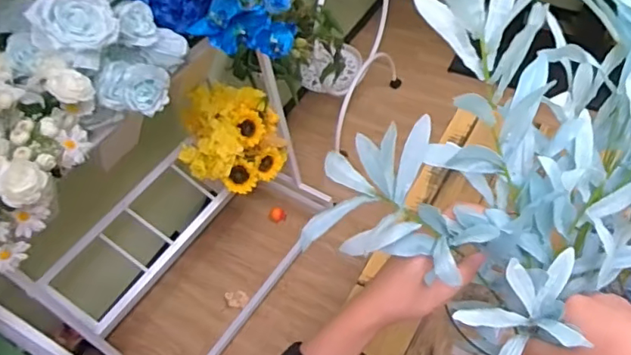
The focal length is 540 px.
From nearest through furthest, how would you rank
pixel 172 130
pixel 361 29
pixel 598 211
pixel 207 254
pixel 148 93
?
1. pixel 598 211
2. pixel 148 93
3. pixel 172 130
4. pixel 207 254
5. pixel 361 29

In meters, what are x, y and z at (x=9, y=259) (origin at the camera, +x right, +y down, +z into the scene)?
(-0.451, 0.122, 0.836)

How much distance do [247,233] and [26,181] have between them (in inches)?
40.67

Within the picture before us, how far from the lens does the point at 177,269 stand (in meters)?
1.753

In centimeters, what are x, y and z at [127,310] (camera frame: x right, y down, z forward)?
(-56.6, 40.5, 167.6)

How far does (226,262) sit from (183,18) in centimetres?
91.2

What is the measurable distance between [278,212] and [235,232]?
15.7 cm

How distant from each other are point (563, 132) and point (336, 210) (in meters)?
0.173

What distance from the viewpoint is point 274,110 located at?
147.0 cm

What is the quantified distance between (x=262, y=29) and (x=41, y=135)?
414 millimetres

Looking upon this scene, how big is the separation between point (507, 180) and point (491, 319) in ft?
0.349

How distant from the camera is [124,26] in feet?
3.287

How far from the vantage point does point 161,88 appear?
1008 millimetres

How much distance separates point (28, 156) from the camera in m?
0.851

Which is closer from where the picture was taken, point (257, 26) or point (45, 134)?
point (45, 134)

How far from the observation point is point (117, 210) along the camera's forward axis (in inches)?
54.00

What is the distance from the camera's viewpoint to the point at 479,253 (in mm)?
451

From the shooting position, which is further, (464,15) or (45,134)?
(45,134)

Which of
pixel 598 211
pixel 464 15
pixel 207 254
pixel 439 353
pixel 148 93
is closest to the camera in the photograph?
pixel 464 15

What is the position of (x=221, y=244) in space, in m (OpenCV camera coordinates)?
(-0.308, 0.221, 1.810)

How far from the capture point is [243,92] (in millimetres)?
1466

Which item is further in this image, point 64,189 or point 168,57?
point 64,189

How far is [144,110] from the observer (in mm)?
1007
